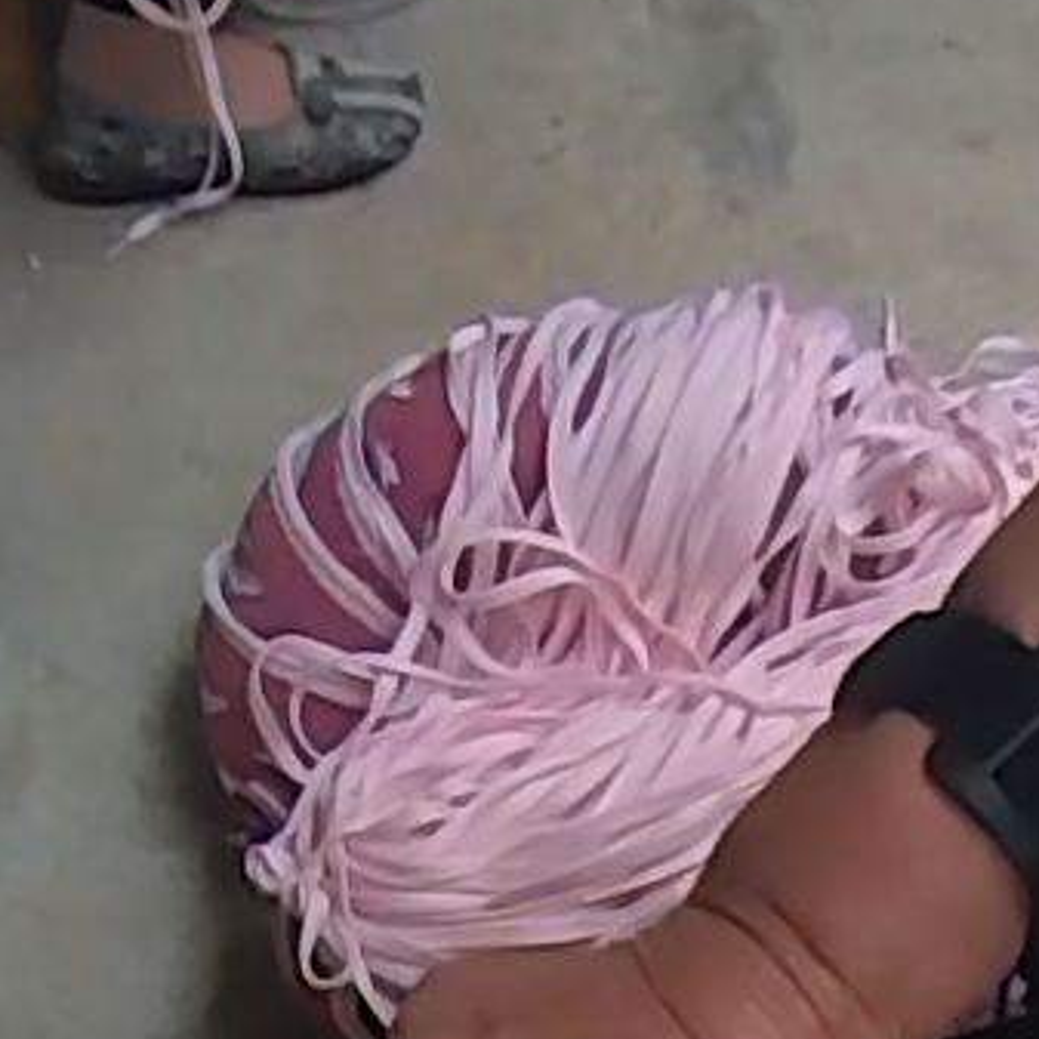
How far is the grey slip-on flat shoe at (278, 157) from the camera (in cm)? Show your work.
Edges: (37, 140), (424, 115)
Real span across the line of sight: about 23.3 cm
Apparent span = sqrt((424 - 37)^2 + (140 - 115)^2) = 388 px
Focal length: about 1840 px
Distance = focal length * real span / apparent span = 1840 * 23.3 / 388 = 110.5 cm
